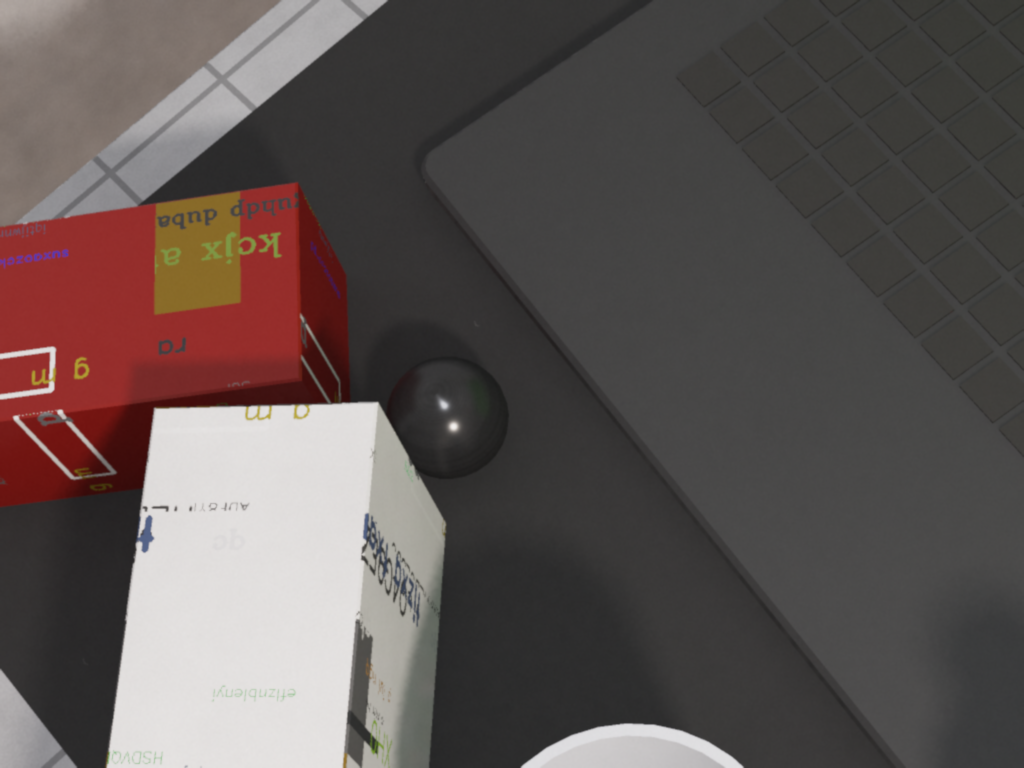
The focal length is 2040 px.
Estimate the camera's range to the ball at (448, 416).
64.2 centimeters.
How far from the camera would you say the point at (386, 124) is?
73.9 centimeters.
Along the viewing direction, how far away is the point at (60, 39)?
104.1 centimeters.
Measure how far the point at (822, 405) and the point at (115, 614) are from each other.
24.2 centimeters.
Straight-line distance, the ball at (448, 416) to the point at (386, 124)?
14.4 centimeters.
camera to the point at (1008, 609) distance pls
61.2 centimeters.
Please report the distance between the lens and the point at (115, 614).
67.5 centimeters.
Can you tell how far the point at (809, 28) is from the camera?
70.9 centimeters.
